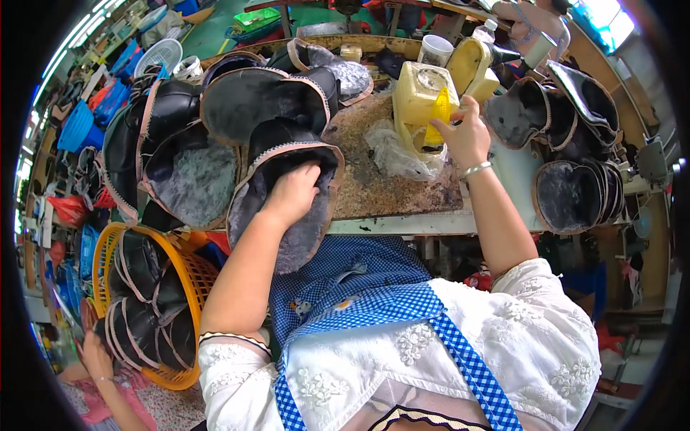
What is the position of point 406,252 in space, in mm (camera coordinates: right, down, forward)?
(138, 94, 549)

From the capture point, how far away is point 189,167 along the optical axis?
1.256 feet

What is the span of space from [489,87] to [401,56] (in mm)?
271

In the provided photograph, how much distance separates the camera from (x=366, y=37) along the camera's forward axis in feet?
1.568

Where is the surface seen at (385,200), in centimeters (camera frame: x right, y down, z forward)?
(6.4, -2.9, 41.9)

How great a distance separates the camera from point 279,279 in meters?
0.561

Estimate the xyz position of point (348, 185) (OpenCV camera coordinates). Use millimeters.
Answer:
(-7, -57, 423)

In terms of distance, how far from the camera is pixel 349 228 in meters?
0.437

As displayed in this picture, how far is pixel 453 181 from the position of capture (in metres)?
0.434

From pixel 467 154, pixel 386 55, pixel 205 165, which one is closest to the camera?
pixel 467 154

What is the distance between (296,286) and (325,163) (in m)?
0.321

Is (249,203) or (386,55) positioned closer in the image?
(249,203)

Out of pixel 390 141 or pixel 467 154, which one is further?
pixel 390 141

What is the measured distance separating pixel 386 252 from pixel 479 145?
13.46 inches

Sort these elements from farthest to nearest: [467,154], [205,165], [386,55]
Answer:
1. [386,55]
2. [205,165]
3. [467,154]

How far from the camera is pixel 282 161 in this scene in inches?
15.10

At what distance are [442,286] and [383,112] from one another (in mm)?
392

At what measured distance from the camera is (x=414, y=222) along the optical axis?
0.445 m

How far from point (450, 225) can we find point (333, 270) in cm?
30.8

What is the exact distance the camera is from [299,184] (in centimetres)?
32.9

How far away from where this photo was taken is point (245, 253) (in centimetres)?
27.3

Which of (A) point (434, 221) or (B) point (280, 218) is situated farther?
(A) point (434, 221)

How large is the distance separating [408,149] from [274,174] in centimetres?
25.8
